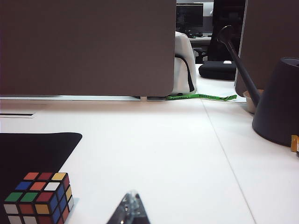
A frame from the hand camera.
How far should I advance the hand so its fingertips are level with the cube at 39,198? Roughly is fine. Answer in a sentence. Moving straight along its axis, the tool tip reaches the level of the cube at 39,198 after 10 centimeters.
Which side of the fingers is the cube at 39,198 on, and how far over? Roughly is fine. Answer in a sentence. The left/right displacement of the cube at 39,198 relative to the tool tip is 13 centimeters left.
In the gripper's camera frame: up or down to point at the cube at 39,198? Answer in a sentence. In my own camera frame, to point at the cube at 39,198 I have to go down.
